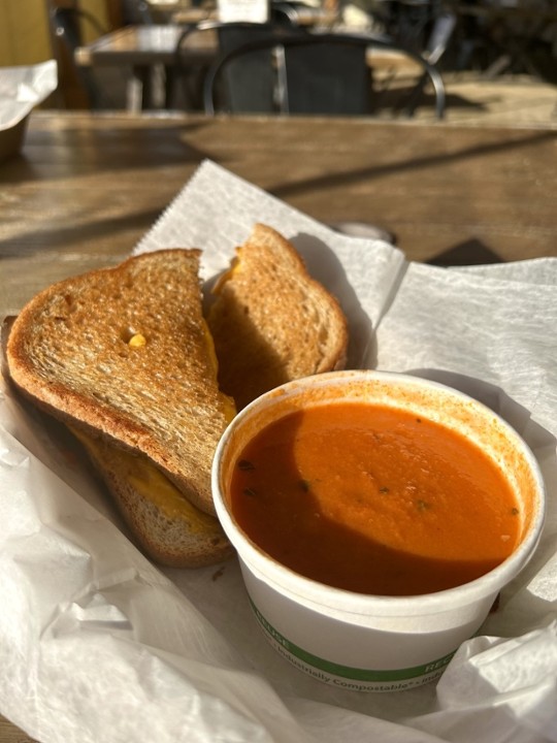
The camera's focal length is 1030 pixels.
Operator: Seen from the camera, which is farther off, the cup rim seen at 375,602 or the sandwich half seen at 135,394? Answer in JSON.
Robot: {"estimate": "sandwich half"}
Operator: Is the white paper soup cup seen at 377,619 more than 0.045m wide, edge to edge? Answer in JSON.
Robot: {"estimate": true}
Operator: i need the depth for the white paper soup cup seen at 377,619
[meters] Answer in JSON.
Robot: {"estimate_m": 0.325}
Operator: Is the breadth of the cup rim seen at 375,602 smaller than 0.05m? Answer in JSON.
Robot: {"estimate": false}
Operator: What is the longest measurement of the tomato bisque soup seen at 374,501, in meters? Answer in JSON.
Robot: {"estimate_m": 0.102}
